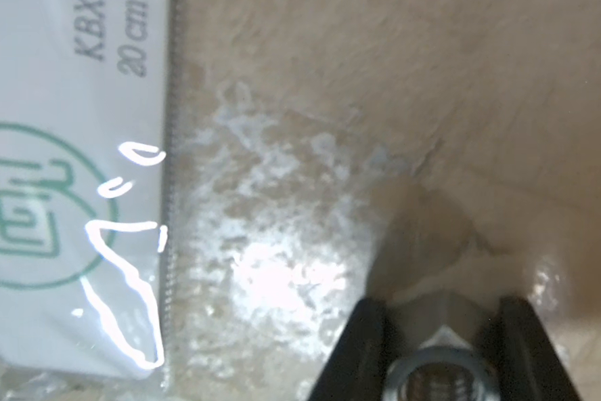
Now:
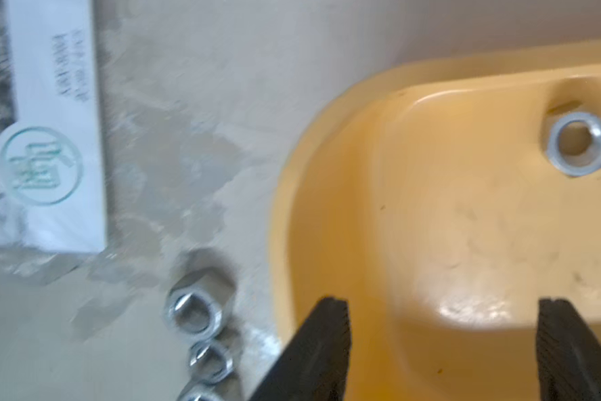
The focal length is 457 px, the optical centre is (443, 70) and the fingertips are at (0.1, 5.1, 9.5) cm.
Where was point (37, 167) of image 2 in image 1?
[10, 211]
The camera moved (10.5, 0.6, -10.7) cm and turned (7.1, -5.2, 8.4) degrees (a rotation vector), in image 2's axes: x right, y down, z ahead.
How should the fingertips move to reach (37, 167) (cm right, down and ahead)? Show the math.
Same point in image 1: (10, 211)
Lens distortion: small
Without the rotation = (10, 211) rotated by (-7.1, 5.2, -8.4) degrees = (90, 321)
Disparity in y = 321 − 167 = 154 px
Pixels from centre = 321 − 70 = 251 px
Depth = (focal length × move down − pixels from centre × move ahead) ÷ disparity = (457 × 0.6 − 251 × (-10.7)) ÷ 154 = (274.2 − (-2685.7)) ÷ 154 = 2959.9 ÷ 154 = 19.2 cm
Right of the camera ≈ -17.1 cm
Down from the camera ≈ 3.8 cm
Offset = (right, down, depth) − fingertips = (-17.1, 3.8, 19.2) − (0.1, 5.1, 9.5) = (-17.2, -1.3, 9.7) cm
If I closed now, would that point be between the fingertips? no
